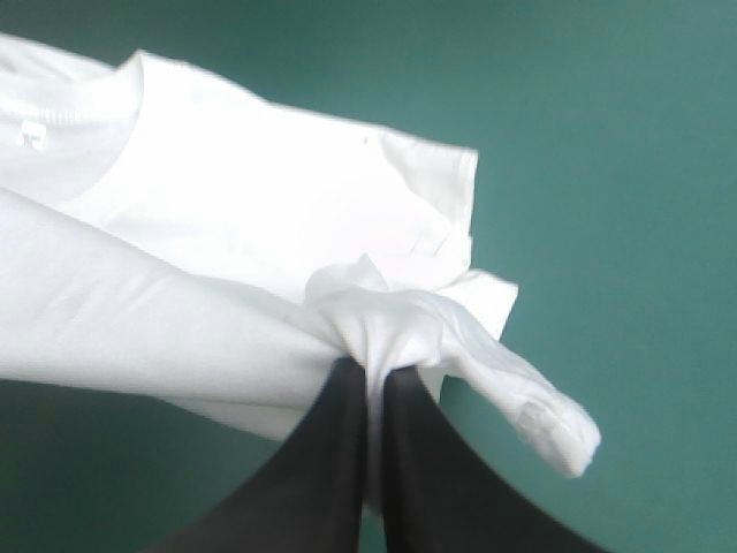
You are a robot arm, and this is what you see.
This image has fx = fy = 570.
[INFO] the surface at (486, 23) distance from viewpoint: 347 mm
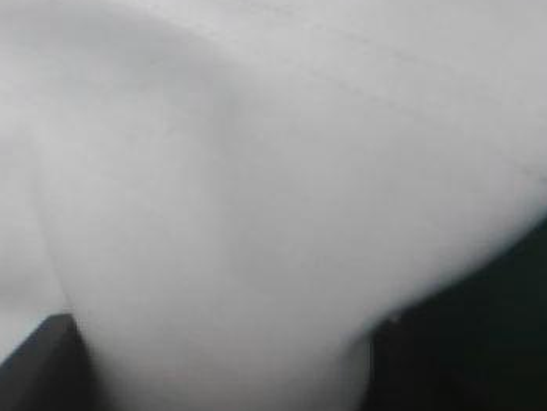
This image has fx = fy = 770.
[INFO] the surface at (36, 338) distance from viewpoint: 107 mm
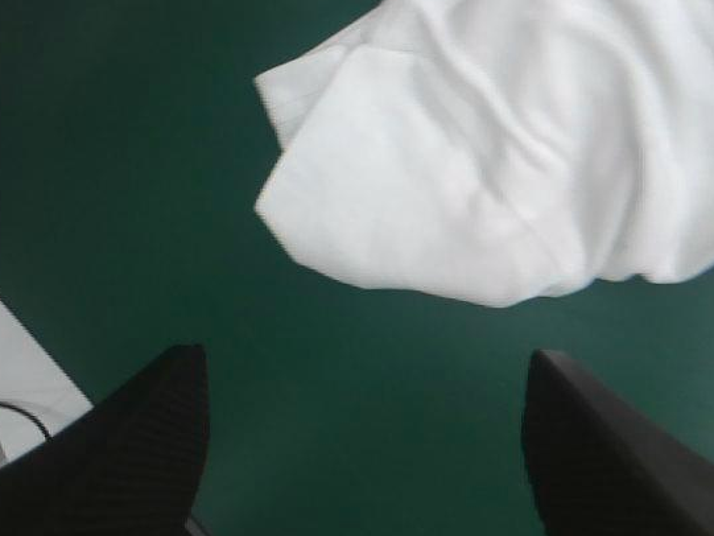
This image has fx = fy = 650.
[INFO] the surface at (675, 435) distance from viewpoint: 228 mm
